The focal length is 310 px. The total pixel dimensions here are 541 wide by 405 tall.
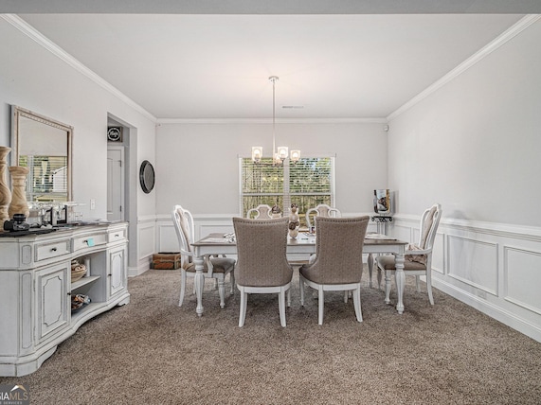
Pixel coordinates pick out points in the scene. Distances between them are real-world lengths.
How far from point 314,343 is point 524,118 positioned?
266cm

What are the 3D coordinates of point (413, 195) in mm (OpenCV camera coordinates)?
(2238, -111, 4880)

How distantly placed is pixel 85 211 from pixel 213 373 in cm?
254

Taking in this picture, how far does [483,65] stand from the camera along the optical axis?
324 centimetres

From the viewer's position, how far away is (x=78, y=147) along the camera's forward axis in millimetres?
3536

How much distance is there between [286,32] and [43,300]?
9.54 feet

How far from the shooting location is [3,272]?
211cm

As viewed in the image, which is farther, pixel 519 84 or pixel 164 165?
pixel 164 165

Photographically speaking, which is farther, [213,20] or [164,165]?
[164,165]

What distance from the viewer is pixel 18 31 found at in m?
2.67

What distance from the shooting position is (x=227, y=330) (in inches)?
111

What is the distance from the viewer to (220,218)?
5833mm

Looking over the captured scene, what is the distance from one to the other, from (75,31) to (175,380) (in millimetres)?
3032

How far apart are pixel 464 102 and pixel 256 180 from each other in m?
3.48

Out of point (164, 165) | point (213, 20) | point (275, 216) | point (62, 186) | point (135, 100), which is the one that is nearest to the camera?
point (213, 20)

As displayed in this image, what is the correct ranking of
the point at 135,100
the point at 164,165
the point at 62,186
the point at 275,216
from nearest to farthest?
the point at 62,186
the point at 275,216
the point at 135,100
the point at 164,165

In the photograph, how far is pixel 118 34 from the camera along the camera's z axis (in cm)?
286

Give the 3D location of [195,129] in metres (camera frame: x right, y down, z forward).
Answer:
(-1.40, -1.37, 5.85)

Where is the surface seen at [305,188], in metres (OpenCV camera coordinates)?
(0.67, -0.26, 5.93)

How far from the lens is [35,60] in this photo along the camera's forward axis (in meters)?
2.89

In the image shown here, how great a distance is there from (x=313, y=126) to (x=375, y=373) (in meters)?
4.59

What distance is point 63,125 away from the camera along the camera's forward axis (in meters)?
3.22

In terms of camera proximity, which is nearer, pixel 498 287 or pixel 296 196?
pixel 498 287
